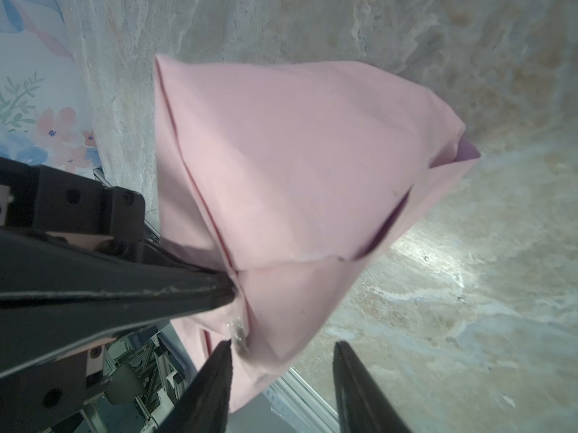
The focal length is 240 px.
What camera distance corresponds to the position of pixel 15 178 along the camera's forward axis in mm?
99

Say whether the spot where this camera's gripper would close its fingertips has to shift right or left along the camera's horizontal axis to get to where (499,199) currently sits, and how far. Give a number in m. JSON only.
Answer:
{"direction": "right", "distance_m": 0.120}

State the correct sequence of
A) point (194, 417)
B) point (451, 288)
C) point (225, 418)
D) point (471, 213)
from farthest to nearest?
point (451, 288)
point (471, 213)
point (225, 418)
point (194, 417)

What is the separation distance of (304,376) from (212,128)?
346mm

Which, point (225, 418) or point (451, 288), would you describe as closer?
point (225, 418)

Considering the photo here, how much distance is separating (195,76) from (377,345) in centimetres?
24.5

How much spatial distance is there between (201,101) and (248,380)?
100mm

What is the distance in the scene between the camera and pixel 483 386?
7.10 inches

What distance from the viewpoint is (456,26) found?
12.4 centimetres

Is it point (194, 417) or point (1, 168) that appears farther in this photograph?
point (1, 168)

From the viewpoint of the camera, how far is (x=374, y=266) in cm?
20.1

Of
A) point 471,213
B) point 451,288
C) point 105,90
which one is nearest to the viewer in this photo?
point 471,213

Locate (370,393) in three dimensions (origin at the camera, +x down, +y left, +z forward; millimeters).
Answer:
(45, -22, 67)

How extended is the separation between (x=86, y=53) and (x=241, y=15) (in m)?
0.377

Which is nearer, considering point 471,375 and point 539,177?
point 539,177

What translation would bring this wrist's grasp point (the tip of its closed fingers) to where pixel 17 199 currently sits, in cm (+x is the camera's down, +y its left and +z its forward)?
(-5.7, 11.2, 0.6)

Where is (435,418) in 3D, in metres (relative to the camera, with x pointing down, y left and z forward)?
(0.166, -0.129, 0.216)

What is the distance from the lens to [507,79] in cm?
12.0

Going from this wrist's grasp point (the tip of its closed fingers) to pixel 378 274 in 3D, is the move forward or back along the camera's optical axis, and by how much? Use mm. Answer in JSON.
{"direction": "forward", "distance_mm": 107}

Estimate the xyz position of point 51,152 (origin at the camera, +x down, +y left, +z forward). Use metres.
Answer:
(-0.135, 0.528, 0.526)

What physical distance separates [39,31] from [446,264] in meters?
0.724

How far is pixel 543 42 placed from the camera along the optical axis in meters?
0.110

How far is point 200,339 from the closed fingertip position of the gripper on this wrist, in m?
0.047

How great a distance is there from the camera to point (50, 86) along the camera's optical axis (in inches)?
18.93

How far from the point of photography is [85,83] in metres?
0.448

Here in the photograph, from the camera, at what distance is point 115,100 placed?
392 millimetres

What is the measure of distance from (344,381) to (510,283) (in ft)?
0.441
